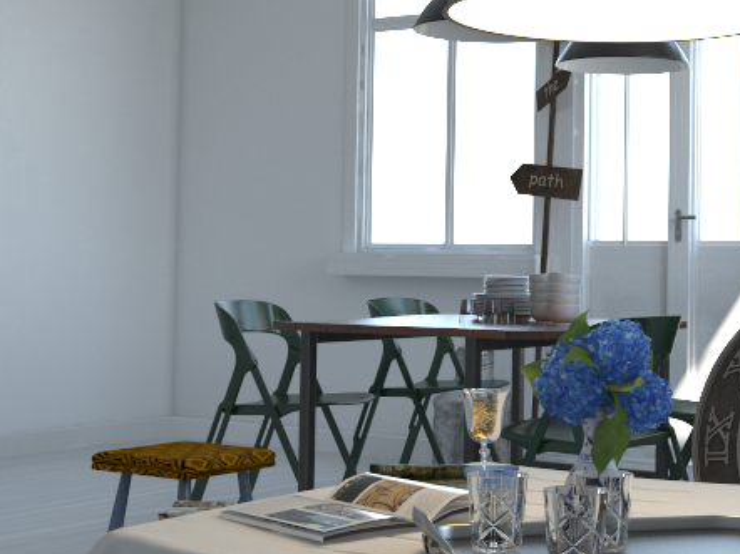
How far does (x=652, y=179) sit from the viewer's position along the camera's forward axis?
26.3 feet

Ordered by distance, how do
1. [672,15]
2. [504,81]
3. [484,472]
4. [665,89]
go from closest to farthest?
1. [484,472]
2. [672,15]
3. [665,89]
4. [504,81]

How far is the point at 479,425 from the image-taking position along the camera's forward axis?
9.20 feet

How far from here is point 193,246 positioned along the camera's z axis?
32.8 ft

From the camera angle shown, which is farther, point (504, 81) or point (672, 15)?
point (504, 81)

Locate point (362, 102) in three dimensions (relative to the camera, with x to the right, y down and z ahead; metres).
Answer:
(-0.04, -1.07, 9.18)

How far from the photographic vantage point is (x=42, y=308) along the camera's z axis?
30.3 ft

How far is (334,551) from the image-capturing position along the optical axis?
2.34 m

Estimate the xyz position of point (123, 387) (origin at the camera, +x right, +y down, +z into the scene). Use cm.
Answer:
(-156, 70, 976)

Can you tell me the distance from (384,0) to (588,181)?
73.1 inches

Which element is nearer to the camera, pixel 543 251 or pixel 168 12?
pixel 543 251

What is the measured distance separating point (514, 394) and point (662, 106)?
196cm

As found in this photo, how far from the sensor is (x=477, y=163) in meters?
8.71

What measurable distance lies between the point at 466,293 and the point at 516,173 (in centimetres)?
86

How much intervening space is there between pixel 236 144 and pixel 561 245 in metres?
2.55

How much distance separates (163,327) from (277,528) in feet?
25.1

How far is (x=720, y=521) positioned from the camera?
2453 millimetres

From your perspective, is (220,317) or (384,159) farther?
(384,159)

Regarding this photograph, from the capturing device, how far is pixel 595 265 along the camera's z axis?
821 centimetres

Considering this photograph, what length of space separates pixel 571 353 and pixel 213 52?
25.6 feet

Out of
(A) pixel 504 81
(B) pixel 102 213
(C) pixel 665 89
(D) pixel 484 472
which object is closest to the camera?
(D) pixel 484 472

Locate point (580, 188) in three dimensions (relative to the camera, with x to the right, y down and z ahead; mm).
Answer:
(1144, -483, 8021)

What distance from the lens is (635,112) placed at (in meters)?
8.08
